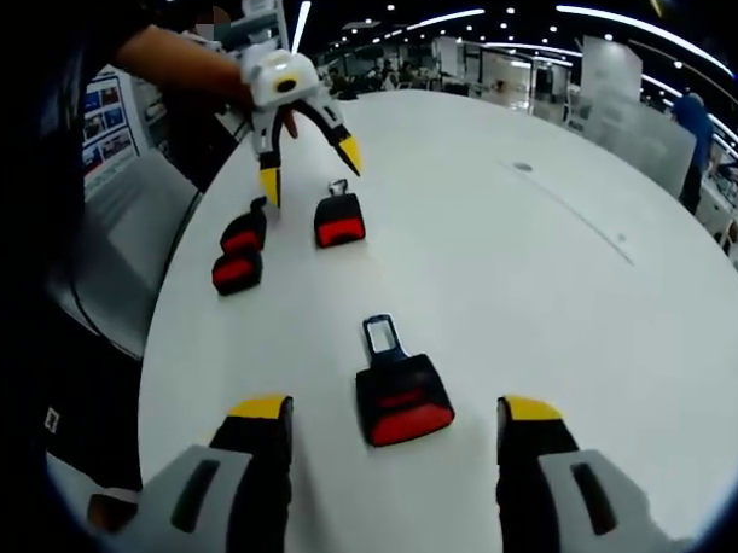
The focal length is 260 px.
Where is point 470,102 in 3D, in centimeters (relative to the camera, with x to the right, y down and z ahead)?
(45.6, -82.7, 92.0)

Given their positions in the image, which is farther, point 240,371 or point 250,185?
point 250,185

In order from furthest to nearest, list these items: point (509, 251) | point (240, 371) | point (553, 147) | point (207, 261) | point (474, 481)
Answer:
point (553, 147)
point (207, 261)
point (509, 251)
point (240, 371)
point (474, 481)

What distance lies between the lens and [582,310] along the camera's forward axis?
166 millimetres

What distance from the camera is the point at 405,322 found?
0.188 meters

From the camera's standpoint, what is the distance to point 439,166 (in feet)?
1.244

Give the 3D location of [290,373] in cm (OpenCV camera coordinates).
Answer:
(-5.8, 7.0, 17.1)

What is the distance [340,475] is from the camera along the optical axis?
0.388 feet

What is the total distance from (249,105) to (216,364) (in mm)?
305

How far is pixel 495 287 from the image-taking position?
19.9cm

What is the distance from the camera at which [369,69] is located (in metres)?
4.379

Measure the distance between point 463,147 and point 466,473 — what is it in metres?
0.517

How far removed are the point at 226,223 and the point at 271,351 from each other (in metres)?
0.259

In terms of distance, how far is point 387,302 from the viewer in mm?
204

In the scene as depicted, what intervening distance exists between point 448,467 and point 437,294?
13.3 cm

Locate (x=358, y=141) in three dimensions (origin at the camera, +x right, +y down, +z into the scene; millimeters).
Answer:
(-28, -305, 522)

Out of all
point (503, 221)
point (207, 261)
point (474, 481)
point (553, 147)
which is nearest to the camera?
point (474, 481)

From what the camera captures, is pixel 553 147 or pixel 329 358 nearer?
pixel 329 358

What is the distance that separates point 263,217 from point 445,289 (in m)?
0.235

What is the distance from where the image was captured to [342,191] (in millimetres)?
337

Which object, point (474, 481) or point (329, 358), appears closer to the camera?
point (474, 481)

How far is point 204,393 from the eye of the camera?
6.42 inches

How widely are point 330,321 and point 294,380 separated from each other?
5.5cm
